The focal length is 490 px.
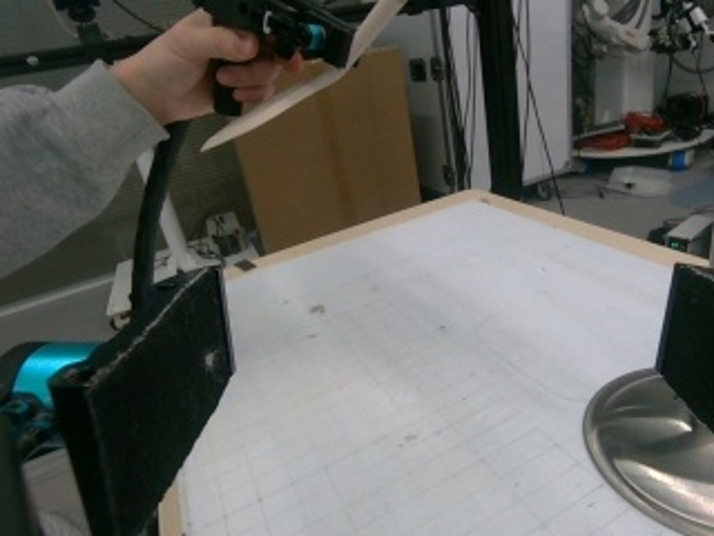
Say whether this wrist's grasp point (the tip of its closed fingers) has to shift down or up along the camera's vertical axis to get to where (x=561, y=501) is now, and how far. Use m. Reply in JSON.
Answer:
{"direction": "down", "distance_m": 0.134}

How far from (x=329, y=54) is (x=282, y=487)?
0.970 ft

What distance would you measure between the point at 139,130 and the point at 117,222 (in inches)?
93.95

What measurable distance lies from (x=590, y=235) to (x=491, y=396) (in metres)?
0.33

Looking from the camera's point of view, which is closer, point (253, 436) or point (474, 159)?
point (253, 436)

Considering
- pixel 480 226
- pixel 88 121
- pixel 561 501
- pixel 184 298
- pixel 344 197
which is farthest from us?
pixel 344 197

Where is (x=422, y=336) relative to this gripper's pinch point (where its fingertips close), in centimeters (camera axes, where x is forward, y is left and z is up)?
(36.0, -4.8, -6.0)

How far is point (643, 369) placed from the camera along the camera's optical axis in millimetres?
359

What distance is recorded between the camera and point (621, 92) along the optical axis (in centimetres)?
296.5

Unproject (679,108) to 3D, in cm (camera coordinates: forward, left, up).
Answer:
(313.2, -219.9, 108.9)

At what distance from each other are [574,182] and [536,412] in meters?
3.02

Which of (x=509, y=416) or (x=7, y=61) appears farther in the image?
(x=7, y=61)

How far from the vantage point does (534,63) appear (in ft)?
8.14

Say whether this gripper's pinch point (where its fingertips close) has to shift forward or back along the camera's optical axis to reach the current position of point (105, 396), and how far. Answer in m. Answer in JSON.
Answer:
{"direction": "back", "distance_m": 0.050}

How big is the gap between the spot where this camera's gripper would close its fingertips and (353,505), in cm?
25.0

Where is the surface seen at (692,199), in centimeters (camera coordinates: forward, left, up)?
(240.5, -176.1, 35.7)

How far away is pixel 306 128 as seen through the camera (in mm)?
1918

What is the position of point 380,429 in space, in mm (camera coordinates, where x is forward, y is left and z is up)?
(369, -19, -123)

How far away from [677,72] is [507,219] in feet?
11.69

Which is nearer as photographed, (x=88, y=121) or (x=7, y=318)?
(x=88, y=121)

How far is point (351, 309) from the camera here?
1.802 feet

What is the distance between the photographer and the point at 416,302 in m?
0.53

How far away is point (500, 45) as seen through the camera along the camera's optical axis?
1.41 meters

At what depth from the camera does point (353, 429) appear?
0.38 metres

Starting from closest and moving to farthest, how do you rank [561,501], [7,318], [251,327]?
[561,501] → [251,327] → [7,318]

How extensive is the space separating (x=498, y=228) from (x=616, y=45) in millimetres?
2778

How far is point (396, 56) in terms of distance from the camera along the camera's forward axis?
200.6 cm
